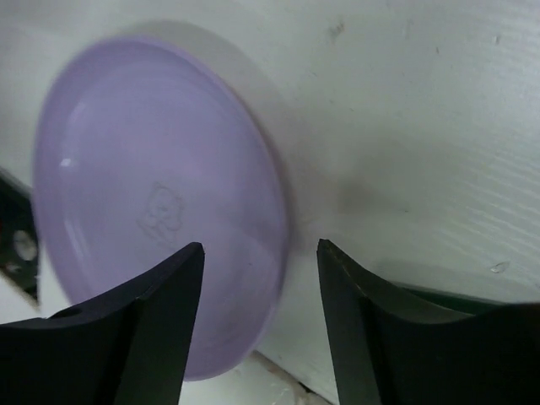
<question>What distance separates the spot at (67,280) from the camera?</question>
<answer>25.1cm</answer>
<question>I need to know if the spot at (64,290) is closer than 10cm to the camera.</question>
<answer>nope</answer>
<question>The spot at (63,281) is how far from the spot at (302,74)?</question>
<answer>23.1cm</answer>
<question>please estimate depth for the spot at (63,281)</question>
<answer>25.1cm</answer>
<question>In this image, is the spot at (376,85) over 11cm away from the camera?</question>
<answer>yep</answer>
